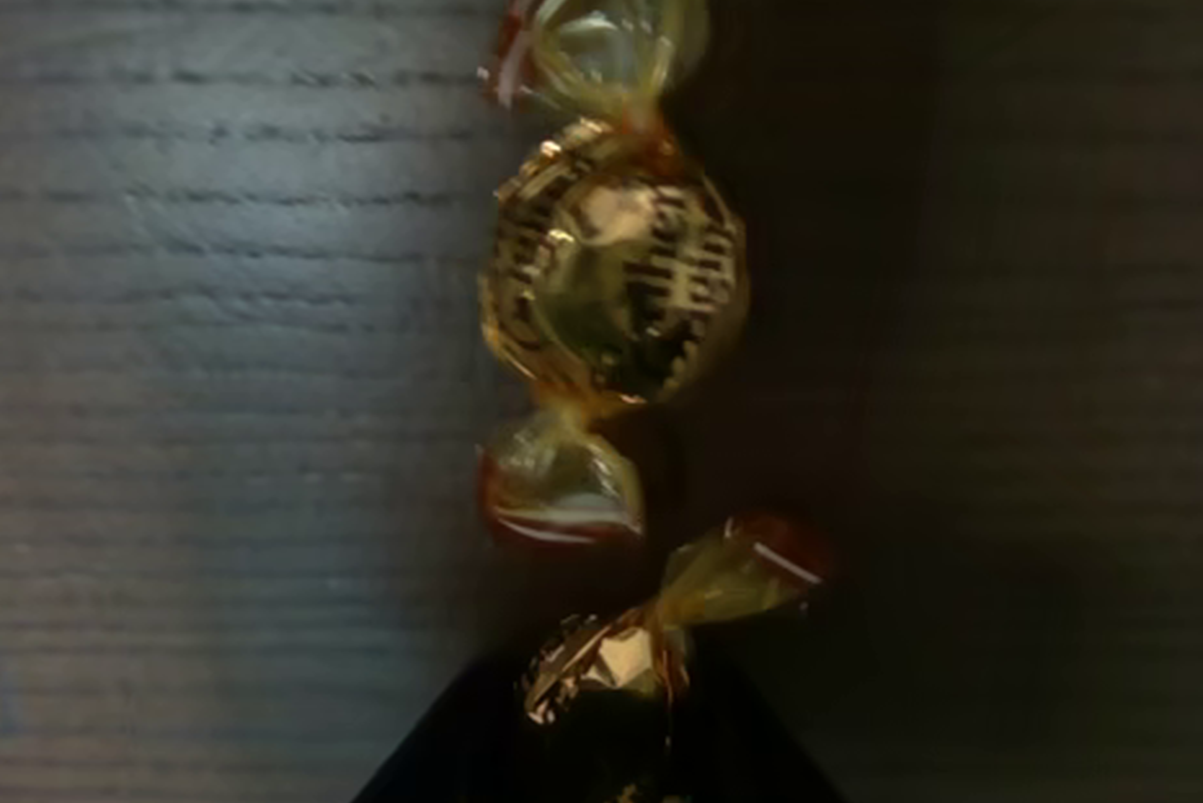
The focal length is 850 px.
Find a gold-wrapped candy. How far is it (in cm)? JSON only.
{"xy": [613, 285], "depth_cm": 6.8}
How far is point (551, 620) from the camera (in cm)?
9.4
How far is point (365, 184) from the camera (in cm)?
8.2
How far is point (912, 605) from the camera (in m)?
0.095
